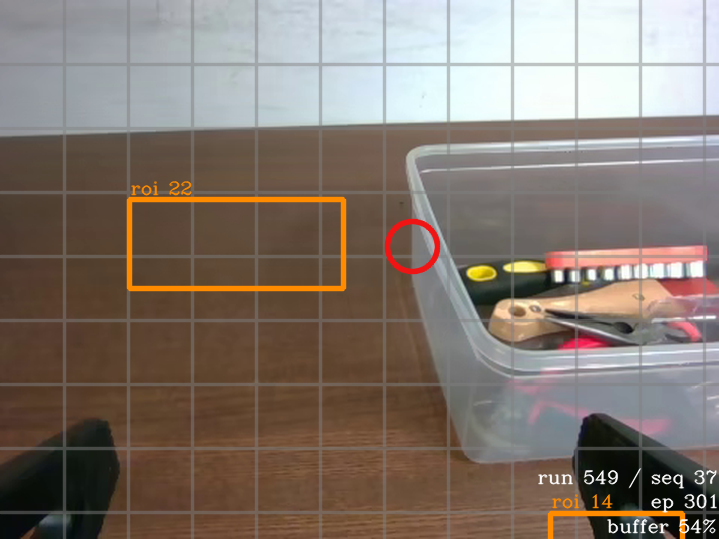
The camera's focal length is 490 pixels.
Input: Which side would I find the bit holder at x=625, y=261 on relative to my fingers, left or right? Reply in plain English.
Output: The answer is right.
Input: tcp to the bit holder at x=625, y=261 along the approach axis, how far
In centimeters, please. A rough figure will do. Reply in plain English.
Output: 23 cm.
